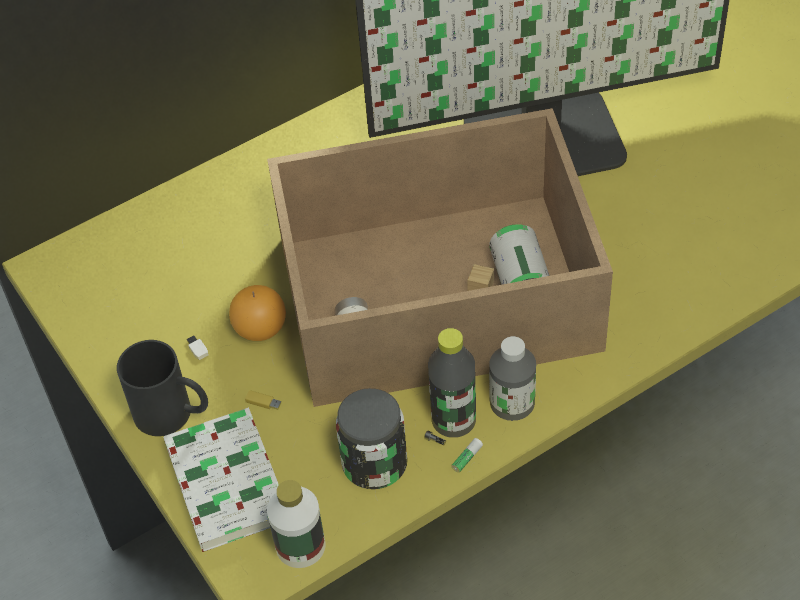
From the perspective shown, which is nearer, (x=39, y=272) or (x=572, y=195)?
(x=572, y=195)

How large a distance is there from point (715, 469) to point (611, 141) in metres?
0.89

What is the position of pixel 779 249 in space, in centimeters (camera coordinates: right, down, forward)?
(53.6, -7.1, 212.5)

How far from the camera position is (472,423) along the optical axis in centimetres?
195.5

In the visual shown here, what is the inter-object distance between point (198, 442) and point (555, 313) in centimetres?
49.1

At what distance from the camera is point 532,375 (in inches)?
75.23

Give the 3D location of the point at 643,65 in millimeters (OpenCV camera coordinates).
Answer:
(355, -342, 2195)

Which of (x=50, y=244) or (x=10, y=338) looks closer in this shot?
(x=50, y=244)

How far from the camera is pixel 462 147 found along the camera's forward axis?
82.29 inches

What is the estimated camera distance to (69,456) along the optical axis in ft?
9.79

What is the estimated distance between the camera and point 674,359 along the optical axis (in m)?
2.02

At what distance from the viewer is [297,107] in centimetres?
232.5

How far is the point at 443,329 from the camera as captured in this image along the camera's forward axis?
1.92 metres

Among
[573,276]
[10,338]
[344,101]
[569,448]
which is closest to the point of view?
[573,276]

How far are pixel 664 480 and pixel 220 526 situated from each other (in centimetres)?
124.7

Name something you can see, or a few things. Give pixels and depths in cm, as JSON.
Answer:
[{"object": "bottle", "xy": [452, 386], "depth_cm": 186.7}]

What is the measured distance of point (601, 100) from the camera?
2312 mm

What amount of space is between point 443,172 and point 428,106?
0.354ft
